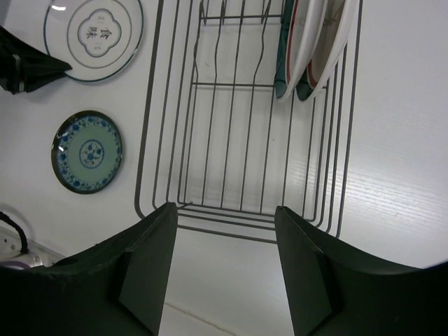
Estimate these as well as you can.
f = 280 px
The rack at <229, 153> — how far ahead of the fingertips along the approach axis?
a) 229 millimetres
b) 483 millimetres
a
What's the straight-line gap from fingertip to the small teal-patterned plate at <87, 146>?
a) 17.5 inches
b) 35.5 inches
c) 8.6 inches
a
